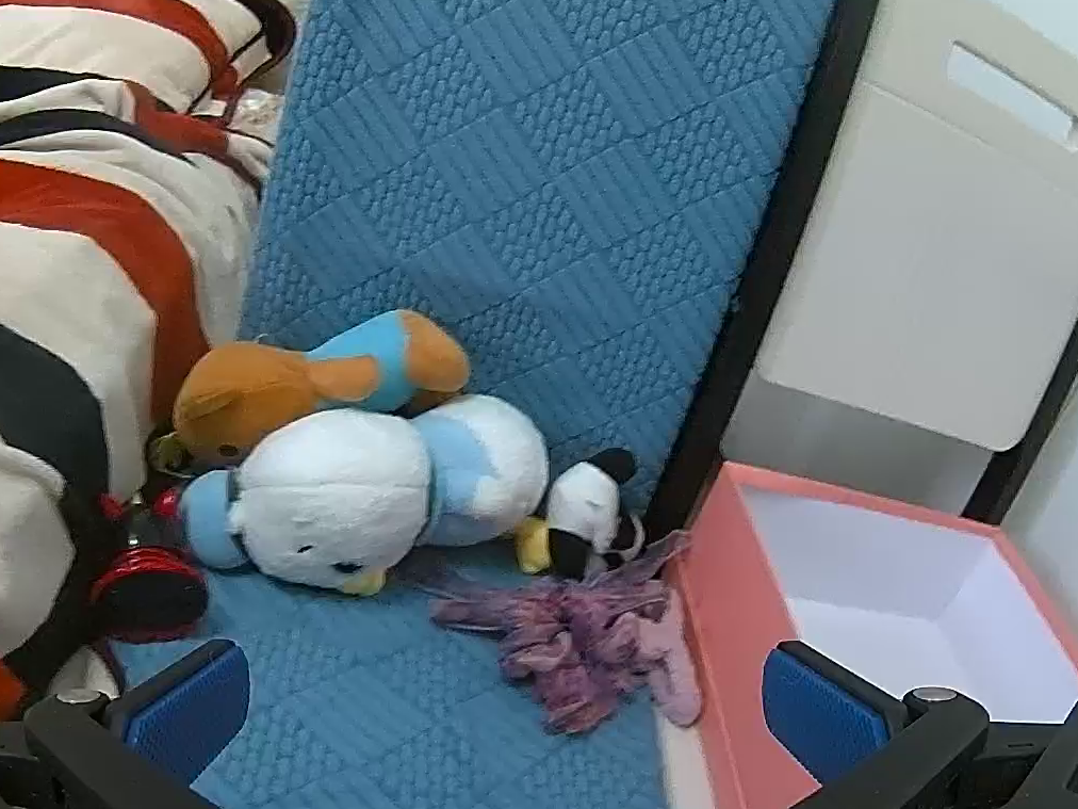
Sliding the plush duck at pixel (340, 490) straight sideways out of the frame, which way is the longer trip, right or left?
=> Right
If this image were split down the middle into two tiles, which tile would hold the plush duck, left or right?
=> Left
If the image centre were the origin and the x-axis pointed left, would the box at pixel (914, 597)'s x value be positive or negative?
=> Negative
